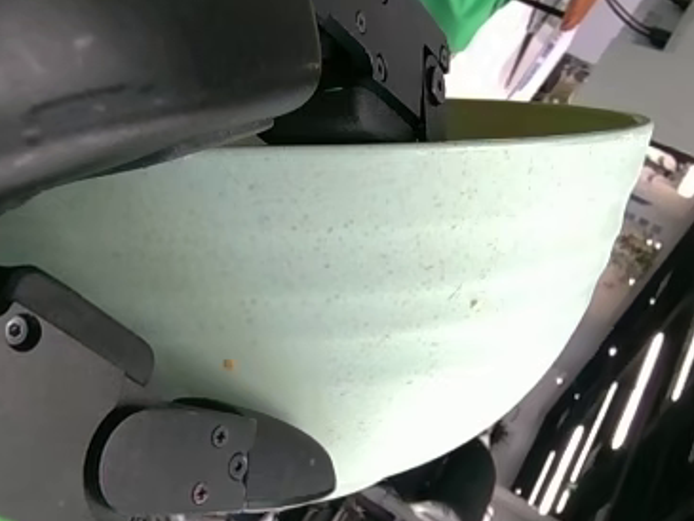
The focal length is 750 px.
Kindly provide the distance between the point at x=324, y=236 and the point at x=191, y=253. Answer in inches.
0.8 inches
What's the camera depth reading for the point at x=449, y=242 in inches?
4.7 inches
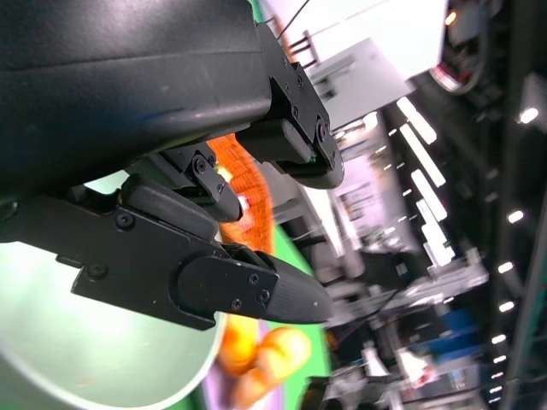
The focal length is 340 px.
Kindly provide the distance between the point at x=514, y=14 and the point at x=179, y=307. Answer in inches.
174.2 inches
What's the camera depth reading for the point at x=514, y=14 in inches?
129.6 inches
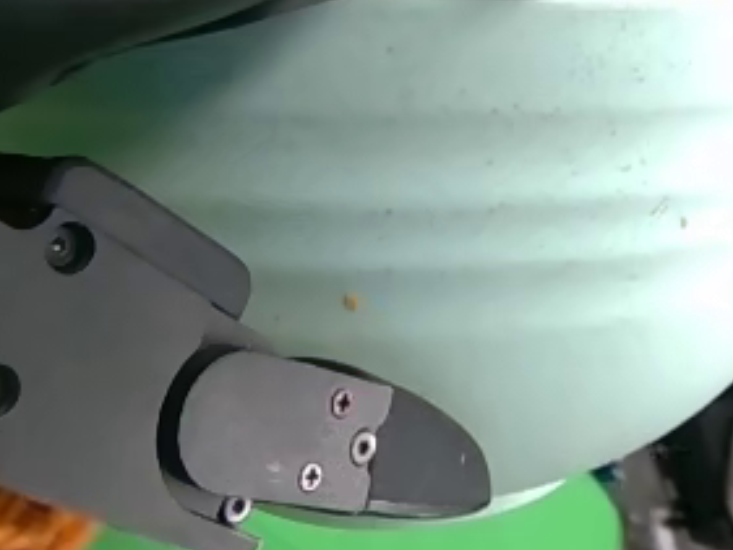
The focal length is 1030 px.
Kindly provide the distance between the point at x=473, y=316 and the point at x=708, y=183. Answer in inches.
1.6 inches
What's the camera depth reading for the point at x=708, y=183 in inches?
5.7 inches
